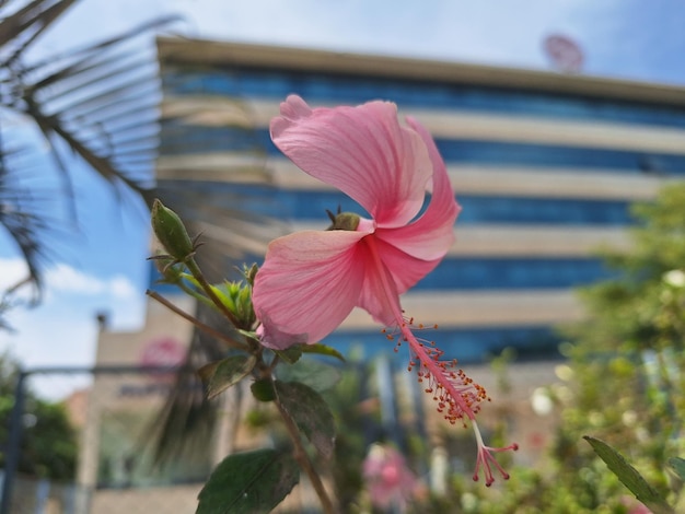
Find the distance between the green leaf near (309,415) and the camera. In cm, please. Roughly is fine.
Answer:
34 cm
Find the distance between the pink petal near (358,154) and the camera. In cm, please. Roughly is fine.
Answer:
33 cm
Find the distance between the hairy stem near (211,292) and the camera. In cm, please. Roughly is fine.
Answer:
33 cm
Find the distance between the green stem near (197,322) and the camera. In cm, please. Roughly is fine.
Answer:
33 cm
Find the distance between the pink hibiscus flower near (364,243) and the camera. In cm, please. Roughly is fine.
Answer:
37 cm
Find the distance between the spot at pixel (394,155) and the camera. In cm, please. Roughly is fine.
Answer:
34 cm
